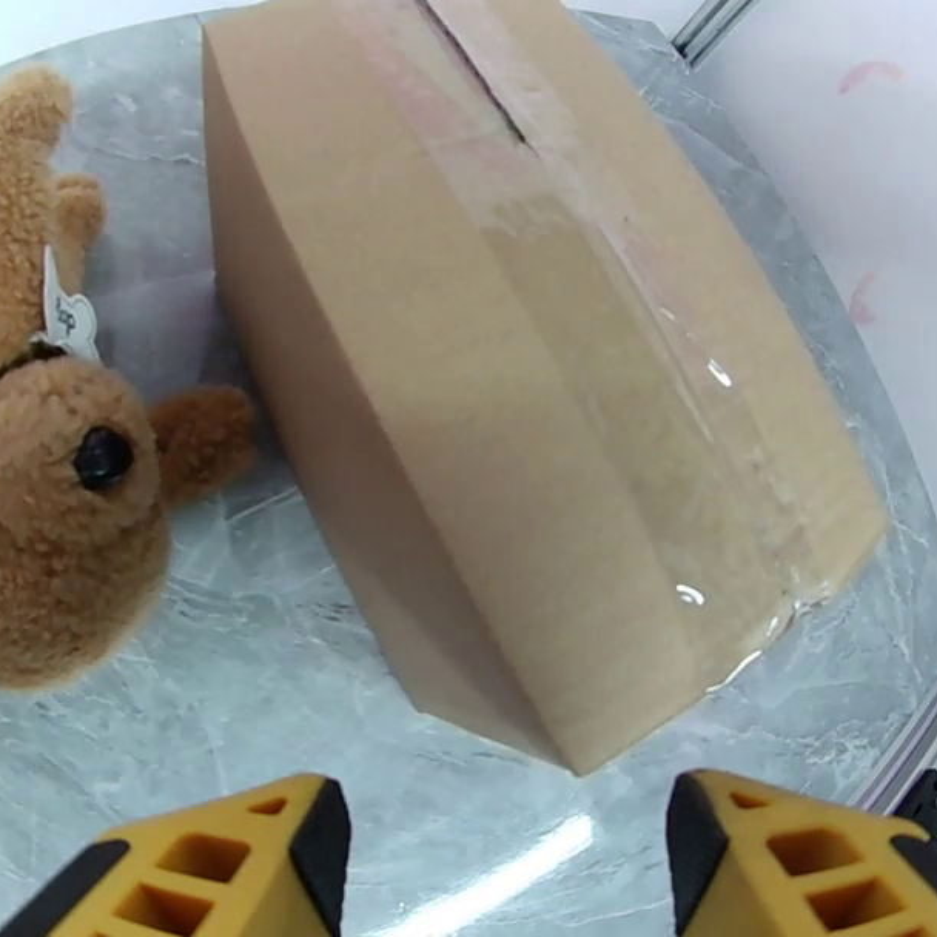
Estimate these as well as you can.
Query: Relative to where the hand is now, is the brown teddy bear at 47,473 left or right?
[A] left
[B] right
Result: [A] left
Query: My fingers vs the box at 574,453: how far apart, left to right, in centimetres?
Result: 1.1 cm to the right.
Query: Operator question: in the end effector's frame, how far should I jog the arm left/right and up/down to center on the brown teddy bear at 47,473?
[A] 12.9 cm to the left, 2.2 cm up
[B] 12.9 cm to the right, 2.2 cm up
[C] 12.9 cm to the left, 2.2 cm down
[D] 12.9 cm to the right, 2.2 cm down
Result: [A] 12.9 cm to the left, 2.2 cm up
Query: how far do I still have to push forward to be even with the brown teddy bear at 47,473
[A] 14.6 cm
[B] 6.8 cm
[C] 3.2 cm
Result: [B] 6.8 cm
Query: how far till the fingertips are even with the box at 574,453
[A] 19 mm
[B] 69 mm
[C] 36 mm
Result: [B] 69 mm
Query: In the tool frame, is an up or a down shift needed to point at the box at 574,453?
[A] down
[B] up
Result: [B] up
